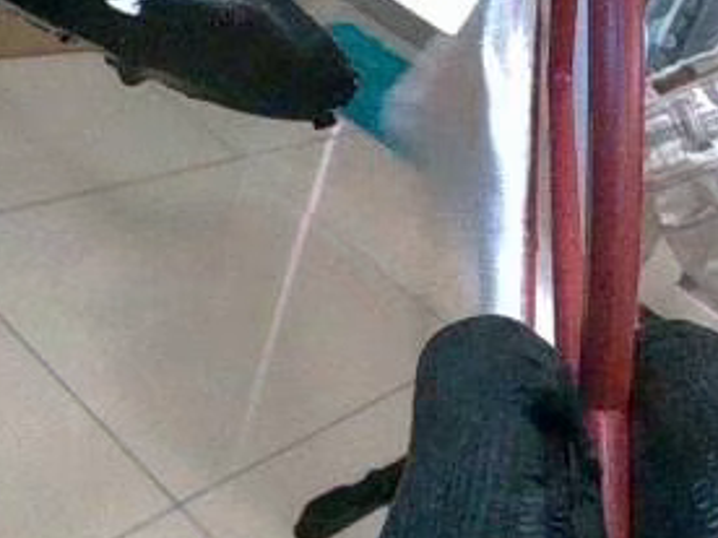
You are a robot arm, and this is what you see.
Can you see whether the surface at (24,354) or the surface at (630,24) is farther from the camera?
Answer: the surface at (24,354)
Can you see whether the surface at (654,471) or the surface at (303,528) is farther from the camera?
Answer: the surface at (303,528)
Can you see whether the surface at (219,87) or the surface at (87,375) is farther from the camera?
Answer: the surface at (87,375)
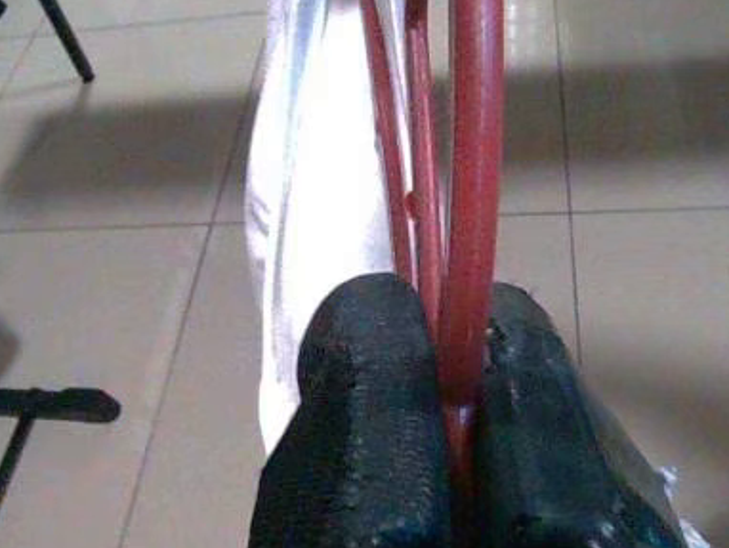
Can you see whether the surface at (374,285) or the surface at (705,258) is farther from the camera?
Answer: the surface at (705,258)
Can you see whether the surface at (126,493) or the surface at (500,380) is farther from the camera?
Answer: the surface at (126,493)
